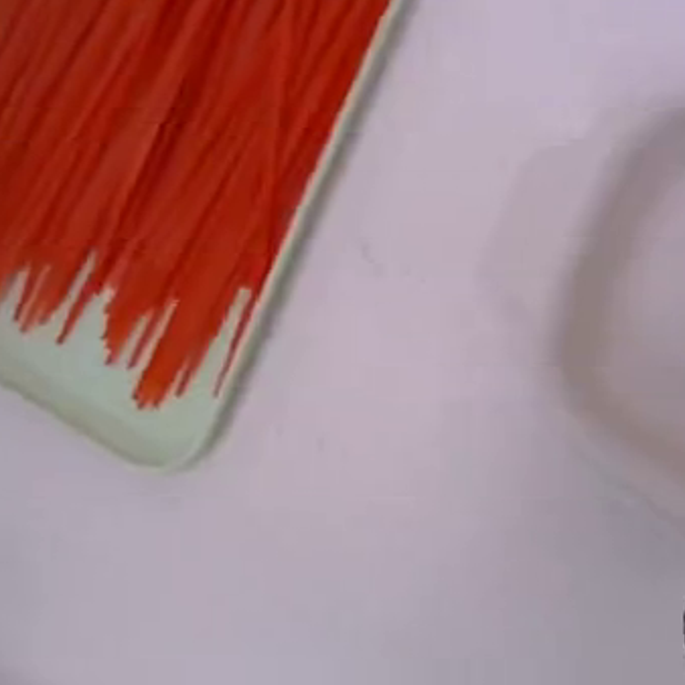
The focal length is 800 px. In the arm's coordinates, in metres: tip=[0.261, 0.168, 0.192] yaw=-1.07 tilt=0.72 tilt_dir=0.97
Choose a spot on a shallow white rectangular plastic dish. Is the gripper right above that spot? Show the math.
Shallow white rectangular plastic dish: at (69, 377)
Where the gripper would land: (541, 500)
Gap right in the image ~ -0.220 m
Gap up in the image ~ 0.056 m
Image right, in the arm's axes = (cos(yaw), sin(yaw)) = (cos(-1.07), sin(-1.07)) = (0.480, -0.877)
Image up, in the arm's axes = (-sin(yaw), cos(yaw)) = (0.877, 0.480)
Move = gap right * image right + gap up * image up = -0.220 * (0.480, -0.877) + 0.056 * (0.877, 0.480) = (-0.056, 0.220) m
Target = tip + move = (0.261, 0.168) + (-0.056, 0.220) = (0.205, 0.388) m
Length of the move = sqrt((-0.056)**2 + 0.220**2) = 0.227 m
Lined up (within 0.02 m)? 0.227 >= 0.02, so no
